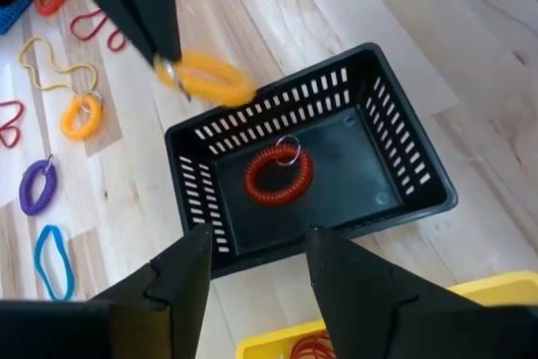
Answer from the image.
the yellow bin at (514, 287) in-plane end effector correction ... right by 4.9 in and down by 1.8 in
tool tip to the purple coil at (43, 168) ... 12.4 in
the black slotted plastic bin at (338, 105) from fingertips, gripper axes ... right by 2.8 in, up by 0.9 in and forward by 6.1 in
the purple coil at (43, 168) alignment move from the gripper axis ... left by 8.3 in and down by 2.0 in
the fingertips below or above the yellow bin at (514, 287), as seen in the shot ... above
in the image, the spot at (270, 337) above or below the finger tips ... below
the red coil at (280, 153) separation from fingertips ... 6.0 in
